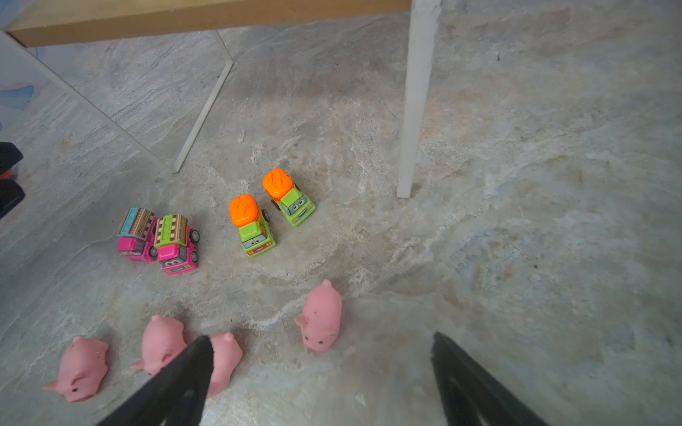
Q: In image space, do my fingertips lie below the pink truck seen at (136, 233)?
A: Yes.
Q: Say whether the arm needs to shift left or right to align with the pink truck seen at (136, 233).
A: Left.
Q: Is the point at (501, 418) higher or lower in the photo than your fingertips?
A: Lower.
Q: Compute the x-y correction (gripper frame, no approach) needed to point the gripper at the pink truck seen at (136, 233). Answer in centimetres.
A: Left by 18.7 centimetres, down by 4.1 centimetres.
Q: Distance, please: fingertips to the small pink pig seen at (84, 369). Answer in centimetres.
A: 24.8 centimetres.
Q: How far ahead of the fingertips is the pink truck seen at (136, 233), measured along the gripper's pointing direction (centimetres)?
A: 15.0 centimetres.
